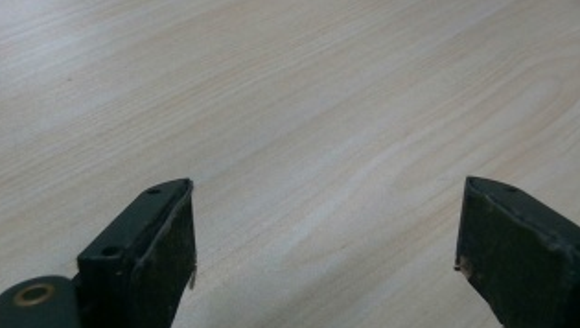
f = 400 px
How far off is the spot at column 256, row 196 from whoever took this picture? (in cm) 14.4 centimetres
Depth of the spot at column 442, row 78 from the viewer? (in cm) 18.1 centimetres
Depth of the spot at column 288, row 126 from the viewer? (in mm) 161 millimetres
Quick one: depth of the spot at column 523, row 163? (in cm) 15.8 centimetres
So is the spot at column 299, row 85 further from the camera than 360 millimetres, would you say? no
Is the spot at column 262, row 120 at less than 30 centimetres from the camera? yes
